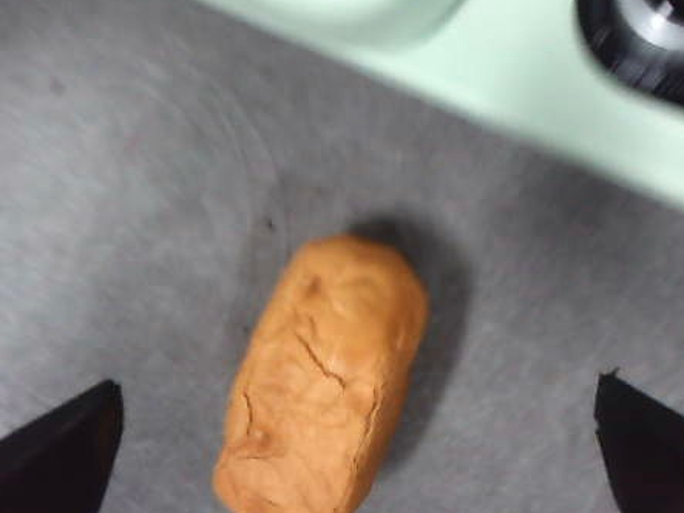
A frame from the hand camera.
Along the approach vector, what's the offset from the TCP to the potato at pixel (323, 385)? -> 6.3 centimeters
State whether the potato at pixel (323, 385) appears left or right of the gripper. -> Left
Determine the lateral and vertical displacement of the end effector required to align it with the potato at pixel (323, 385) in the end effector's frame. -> 1.1 centimeters to the left, then 3.9 centimeters down
